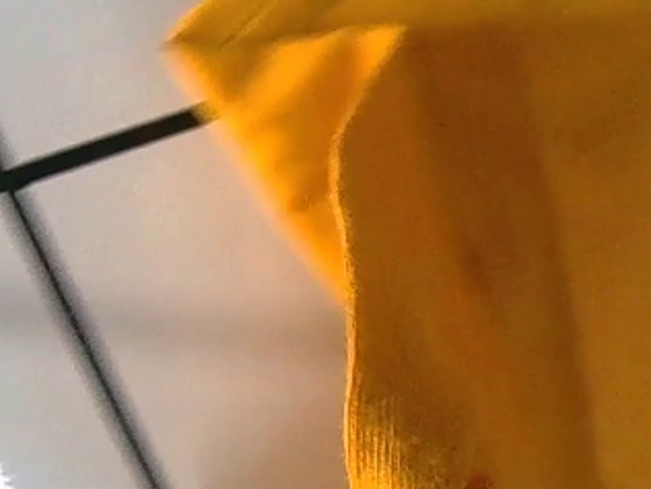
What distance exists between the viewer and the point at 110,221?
0.157 metres

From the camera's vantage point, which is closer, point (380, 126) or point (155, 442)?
point (380, 126)

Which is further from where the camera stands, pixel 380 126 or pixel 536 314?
pixel 536 314

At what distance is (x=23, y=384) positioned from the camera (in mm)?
162

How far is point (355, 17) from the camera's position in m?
0.152

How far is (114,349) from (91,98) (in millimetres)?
49

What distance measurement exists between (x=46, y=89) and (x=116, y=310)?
0.140ft

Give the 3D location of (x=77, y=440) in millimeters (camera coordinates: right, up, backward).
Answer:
(-50, -39, -168)

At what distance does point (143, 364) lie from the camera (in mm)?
166

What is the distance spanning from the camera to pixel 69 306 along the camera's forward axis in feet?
0.524

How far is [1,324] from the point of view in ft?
0.519

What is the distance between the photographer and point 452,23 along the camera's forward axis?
6.15 inches

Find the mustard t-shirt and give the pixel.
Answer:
(410,459)

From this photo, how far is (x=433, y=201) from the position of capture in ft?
0.519

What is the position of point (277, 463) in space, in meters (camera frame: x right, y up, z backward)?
(-0.010, -0.048, -0.178)

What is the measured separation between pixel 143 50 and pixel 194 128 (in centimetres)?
1.6

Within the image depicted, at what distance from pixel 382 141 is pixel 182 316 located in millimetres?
53
